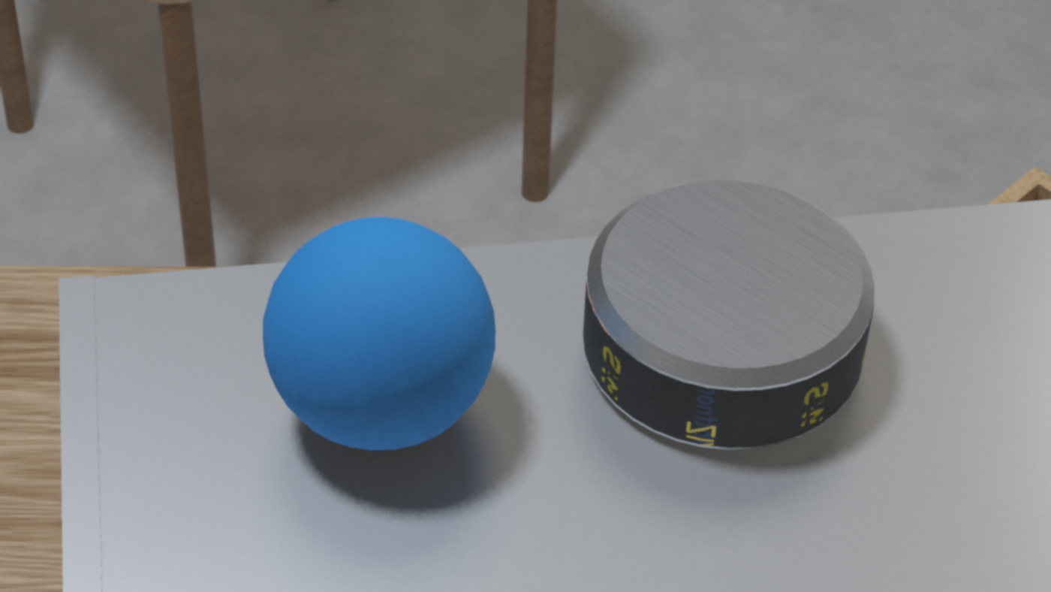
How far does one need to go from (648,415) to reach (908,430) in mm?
79

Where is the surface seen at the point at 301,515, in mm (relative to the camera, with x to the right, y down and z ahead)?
(-64, 63, 701)

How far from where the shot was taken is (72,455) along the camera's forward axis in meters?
0.713

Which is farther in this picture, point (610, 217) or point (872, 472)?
point (610, 217)

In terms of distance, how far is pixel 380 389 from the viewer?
67.5 cm

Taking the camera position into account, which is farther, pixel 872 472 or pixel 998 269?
pixel 998 269

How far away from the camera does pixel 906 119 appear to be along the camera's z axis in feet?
8.456

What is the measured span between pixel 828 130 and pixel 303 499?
191.0 centimetres

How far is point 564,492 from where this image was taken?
0.709m

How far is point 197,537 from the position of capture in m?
0.695

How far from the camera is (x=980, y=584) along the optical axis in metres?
0.690

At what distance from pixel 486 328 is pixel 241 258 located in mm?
1742

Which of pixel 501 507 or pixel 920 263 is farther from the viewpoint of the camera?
pixel 920 263

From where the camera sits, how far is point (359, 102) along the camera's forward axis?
2.574 m

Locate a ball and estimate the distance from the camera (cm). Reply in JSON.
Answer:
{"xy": [379, 333], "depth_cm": 67.1}

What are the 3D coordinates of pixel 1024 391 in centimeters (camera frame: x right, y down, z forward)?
(15.0, 2.9, 74.0)

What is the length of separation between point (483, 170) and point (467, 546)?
5.982ft

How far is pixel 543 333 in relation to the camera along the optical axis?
0.752 m
